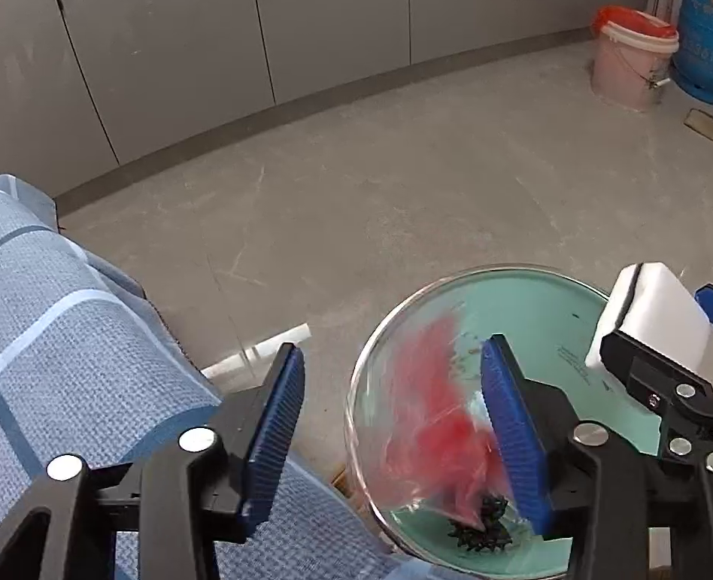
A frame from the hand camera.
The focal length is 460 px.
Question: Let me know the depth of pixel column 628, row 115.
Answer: Pixel column 628, row 115 sits about 111.8 cm away.

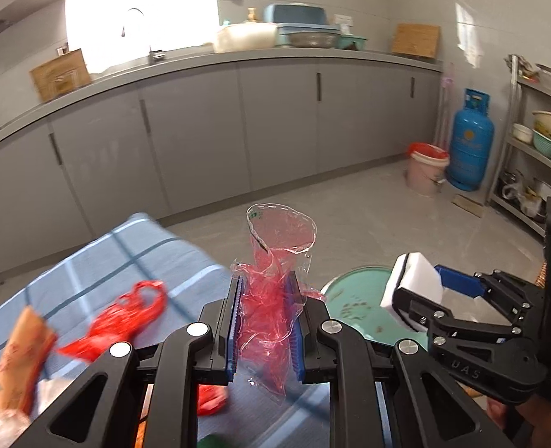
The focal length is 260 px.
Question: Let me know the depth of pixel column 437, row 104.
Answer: Pixel column 437, row 104 sits about 157.7 cm away.

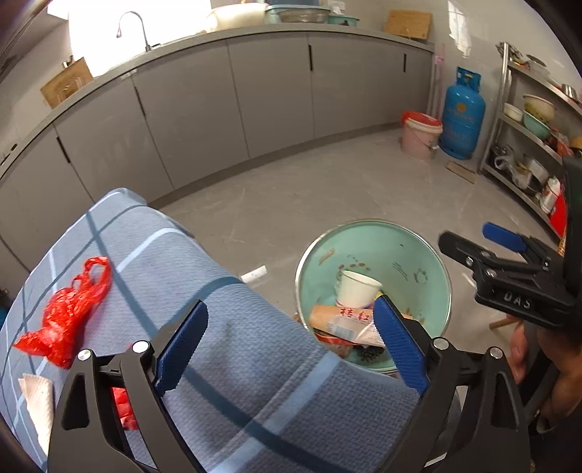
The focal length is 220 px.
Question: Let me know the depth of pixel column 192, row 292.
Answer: Pixel column 192, row 292 sits about 16.6 cm away.

